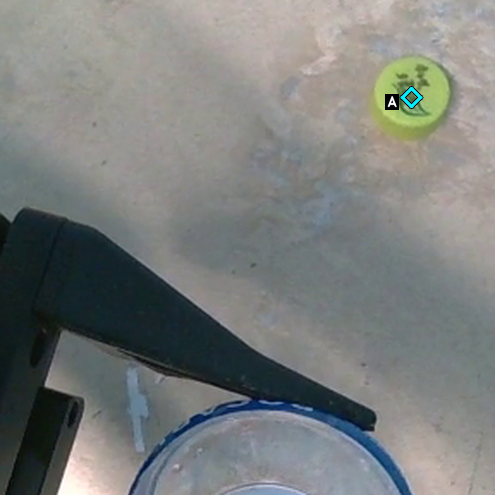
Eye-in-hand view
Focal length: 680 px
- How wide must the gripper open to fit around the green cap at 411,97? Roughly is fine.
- 0.03 metres
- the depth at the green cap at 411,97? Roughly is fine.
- 0.26 metres
